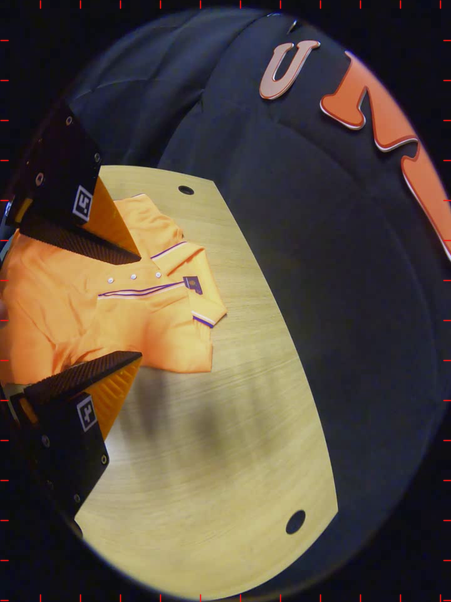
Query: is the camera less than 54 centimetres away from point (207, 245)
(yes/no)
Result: yes
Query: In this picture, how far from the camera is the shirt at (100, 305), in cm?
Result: 21.9 centimetres, roughly.
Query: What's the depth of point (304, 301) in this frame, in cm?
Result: Looks like 34.0 centimetres.
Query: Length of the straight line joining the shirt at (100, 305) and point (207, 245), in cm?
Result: Best guess: 27.3 centimetres.
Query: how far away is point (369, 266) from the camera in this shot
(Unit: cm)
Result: Estimated at 20.7 centimetres.
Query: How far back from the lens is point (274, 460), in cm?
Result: 22.6 centimetres, roughly.
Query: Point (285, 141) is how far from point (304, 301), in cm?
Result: Somewhere around 33.1 centimetres.
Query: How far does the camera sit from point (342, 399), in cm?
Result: 25.8 centimetres from the camera.
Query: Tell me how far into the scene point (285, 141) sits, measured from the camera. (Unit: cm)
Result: Close to 30.1 centimetres.
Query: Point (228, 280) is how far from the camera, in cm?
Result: Point (228, 280) sits about 38.6 centimetres away.
